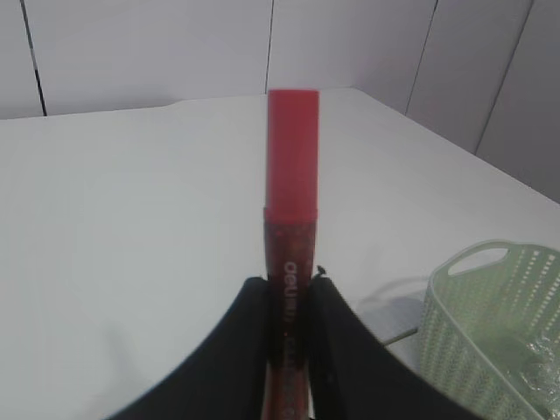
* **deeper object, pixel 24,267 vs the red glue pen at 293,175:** Pixel 24,267
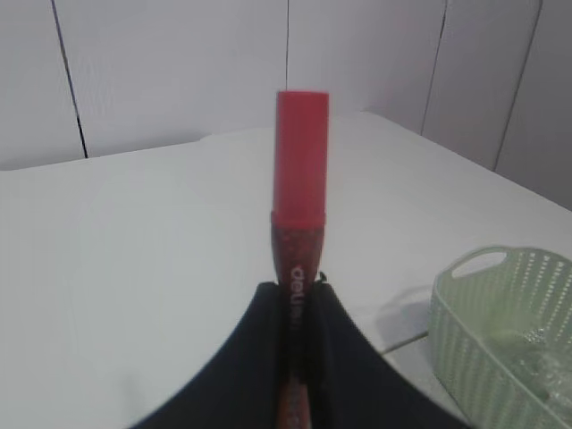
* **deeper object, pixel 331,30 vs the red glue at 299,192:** Pixel 331,30
